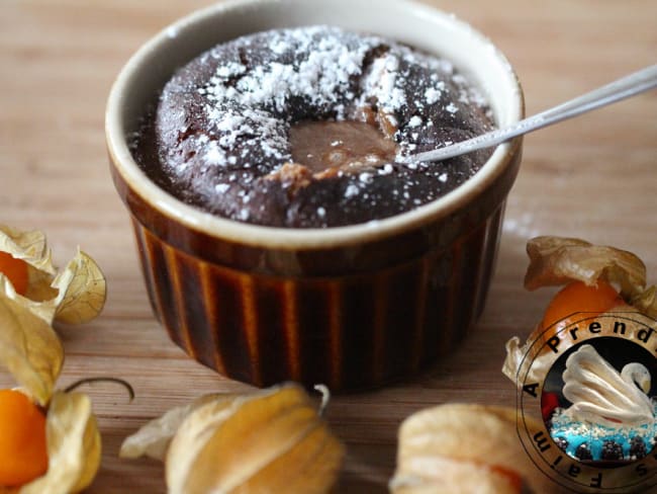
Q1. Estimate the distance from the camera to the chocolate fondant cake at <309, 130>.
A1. The camera is separated from the chocolate fondant cake at <309, 130> by 0.314 m.

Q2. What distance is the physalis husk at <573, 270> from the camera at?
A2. The depth of the physalis husk at <573, 270> is 0.306 m.

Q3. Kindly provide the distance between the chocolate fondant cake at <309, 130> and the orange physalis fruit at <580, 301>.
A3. The distance separating the chocolate fondant cake at <309, 130> and the orange physalis fruit at <580, 301> is roughly 0.070 m.

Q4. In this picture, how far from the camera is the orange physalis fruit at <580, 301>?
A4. The orange physalis fruit at <580, 301> lies at roughly 0.304 m from the camera.

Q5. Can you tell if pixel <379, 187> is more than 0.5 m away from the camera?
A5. No

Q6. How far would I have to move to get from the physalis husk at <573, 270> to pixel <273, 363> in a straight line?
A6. Straight-line distance, the physalis husk at <573, 270> to pixel <273, 363>: 0.068 m.

